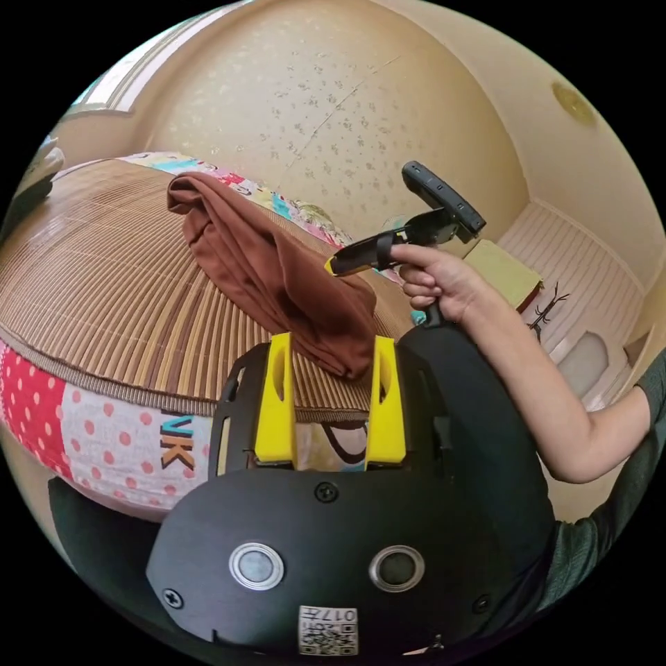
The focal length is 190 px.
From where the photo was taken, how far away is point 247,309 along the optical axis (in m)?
0.238

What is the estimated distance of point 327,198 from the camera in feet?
4.951

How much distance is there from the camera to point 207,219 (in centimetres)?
22.8

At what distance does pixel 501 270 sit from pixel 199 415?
2.976 m

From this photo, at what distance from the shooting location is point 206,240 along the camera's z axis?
230 mm

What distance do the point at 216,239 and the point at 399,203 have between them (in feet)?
6.738

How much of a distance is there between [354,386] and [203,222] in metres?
0.346

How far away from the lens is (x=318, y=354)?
255 millimetres

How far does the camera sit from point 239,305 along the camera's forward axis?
0.238 meters

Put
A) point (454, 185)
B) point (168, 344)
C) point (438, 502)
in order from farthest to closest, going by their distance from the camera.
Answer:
point (454, 185)
point (168, 344)
point (438, 502)

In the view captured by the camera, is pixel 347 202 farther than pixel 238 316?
Yes

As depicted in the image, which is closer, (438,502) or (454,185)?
(438,502)

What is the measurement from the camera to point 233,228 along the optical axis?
206mm

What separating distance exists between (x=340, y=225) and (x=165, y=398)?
1.975 metres

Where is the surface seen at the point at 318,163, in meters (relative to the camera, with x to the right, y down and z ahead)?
(-0.147, -1.501, 1.264)

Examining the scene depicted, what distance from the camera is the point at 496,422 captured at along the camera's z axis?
0.169m

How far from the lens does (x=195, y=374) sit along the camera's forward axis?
0.488ft

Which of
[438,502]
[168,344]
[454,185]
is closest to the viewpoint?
[438,502]

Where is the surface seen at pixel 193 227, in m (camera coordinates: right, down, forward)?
(-0.226, -0.179, 0.233)

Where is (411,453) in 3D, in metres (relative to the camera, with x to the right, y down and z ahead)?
(0.028, 0.042, 0.061)

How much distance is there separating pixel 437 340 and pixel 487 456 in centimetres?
16.5

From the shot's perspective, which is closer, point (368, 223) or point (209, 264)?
point (209, 264)

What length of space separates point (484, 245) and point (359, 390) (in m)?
2.992
